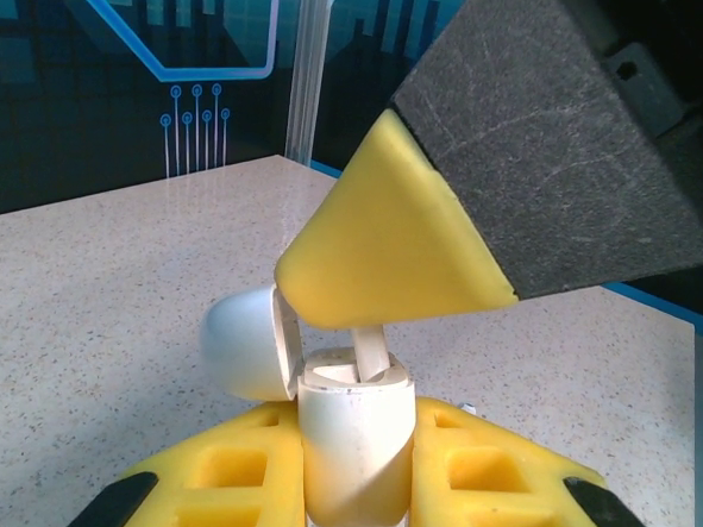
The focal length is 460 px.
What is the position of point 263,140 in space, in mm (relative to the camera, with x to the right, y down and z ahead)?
(-159, -222, 835)

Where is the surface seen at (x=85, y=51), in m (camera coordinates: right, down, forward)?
(-0.314, -0.249, 0.536)

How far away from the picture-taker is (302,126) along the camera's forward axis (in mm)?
867

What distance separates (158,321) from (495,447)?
15.53 inches

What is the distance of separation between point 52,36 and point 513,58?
0.604 m

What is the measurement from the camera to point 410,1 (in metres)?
0.701

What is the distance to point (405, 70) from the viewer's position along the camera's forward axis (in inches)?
29.28

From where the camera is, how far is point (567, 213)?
66 mm

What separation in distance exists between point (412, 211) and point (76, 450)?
31.8cm

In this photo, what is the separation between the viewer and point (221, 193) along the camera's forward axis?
67.7cm

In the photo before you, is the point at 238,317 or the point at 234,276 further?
the point at 234,276

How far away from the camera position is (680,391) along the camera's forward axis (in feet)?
1.468

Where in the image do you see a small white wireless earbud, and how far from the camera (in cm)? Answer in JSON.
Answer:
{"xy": [371, 350], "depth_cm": 8.4}

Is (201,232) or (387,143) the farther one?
(201,232)

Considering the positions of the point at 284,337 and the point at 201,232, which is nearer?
the point at 284,337

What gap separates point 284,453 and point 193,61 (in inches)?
27.62

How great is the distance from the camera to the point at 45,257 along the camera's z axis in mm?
469

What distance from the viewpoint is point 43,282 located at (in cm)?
43.3

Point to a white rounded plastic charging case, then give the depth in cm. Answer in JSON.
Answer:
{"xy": [350, 428], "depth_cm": 7.2}
